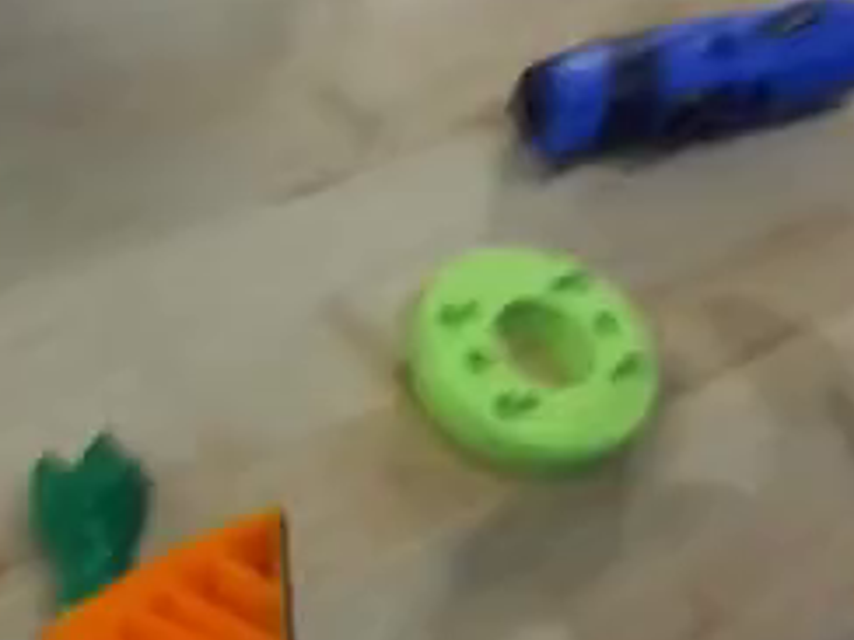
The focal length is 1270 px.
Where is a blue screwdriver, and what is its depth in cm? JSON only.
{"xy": [670, 85], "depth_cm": 51.1}
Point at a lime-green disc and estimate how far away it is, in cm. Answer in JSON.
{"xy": [530, 333], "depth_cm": 46.1}
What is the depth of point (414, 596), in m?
0.404
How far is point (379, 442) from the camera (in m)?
0.429
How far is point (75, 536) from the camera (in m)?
0.361
